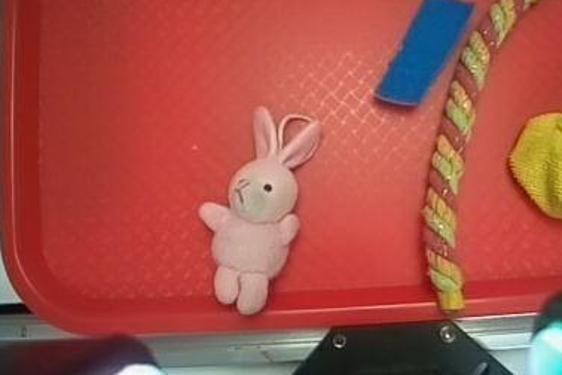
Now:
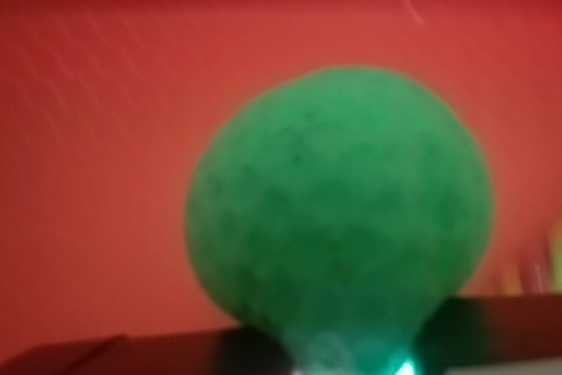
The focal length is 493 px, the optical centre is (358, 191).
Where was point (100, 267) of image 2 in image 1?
[269, 5]
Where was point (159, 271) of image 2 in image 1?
[301, 5]
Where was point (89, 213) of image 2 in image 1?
out of view
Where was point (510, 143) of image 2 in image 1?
out of view
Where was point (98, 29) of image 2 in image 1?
out of view
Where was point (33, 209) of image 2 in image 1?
out of view
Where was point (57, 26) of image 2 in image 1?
out of view
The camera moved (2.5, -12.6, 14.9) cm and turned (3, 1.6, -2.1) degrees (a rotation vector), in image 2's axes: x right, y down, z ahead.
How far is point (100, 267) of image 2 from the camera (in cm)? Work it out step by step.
Same point in image 1: (269, 5)
Lens distortion: too large to triangulate
Depth by eye ≈ 15.7 cm
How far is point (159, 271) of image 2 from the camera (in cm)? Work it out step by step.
Same point in image 1: (301, 5)
Lens distortion: small
Without the rotation = (301, 5) rotated by (-3, -1.6, 2.1) degrees = (294, 31)
Shift in y = 31 - 271 = -240 px
Pixels from centre = 31 - 191 = -160 px
Depth = (focal length * move down - pixels from centre * move ahead) / shift = (493 * (-12.6) - (-160) * 14.9) / (-240) = (-6211.8 - (-2384)) / (-240) = -3827.8 / (-240) = 15.9 cm
